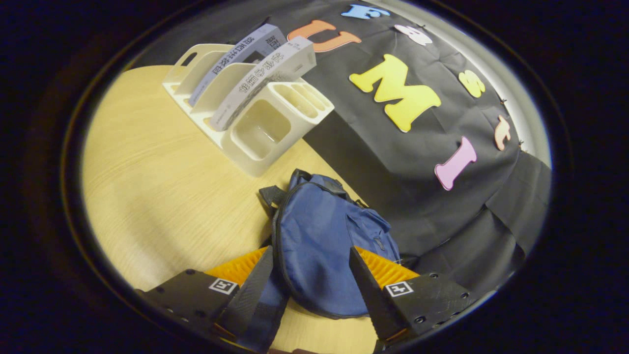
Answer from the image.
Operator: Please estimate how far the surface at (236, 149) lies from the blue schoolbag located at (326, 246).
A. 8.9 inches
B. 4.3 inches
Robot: A
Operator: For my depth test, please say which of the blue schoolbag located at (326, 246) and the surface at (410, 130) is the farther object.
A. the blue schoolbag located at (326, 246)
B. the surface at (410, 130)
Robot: B
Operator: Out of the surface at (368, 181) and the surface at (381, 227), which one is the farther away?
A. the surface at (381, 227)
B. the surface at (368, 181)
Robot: B
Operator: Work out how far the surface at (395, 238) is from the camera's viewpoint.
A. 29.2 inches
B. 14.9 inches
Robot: A
